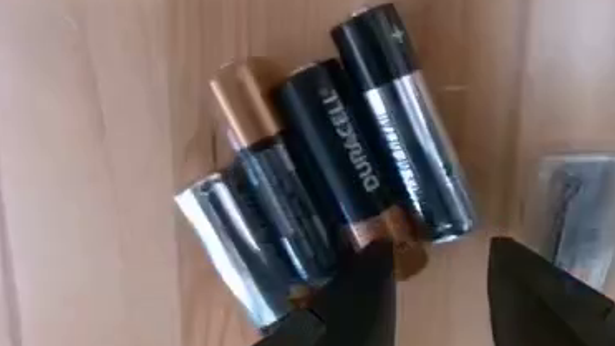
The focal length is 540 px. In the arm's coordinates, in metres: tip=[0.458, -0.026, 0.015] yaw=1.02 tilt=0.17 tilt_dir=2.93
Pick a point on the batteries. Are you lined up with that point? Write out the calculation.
Batteries: at (330, 169)
Where the gripper would land: (437, 247)
Error right in the picture ≈ -0.021 m
Error up in the picture ≈ 0.020 m
Picture right, in the arm's axes = (cos(yaw), sin(yaw)) = (cos(1.02), sin(1.02)) = (0.523, 0.852)
Picture up, in the arm's axes = (-sin(yaw), cos(yaw)) = (-0.852, 0.523)
Move = error right × picture right + error up × picture up = -0.021 × (0.523, 0.852) + 0.020 × (-0.852, 0.523) = (-0.028, -0.007) m
New position = tip + move = (0.458, -0.026) + (-0.028, -0.007) = (0.430, -0.033) m
Length of the move = √((-0.028)² + (-0.007)²) = 0.029 m
Lined up (within 0.02 m)? 0.029 ≥ 0.02, so no
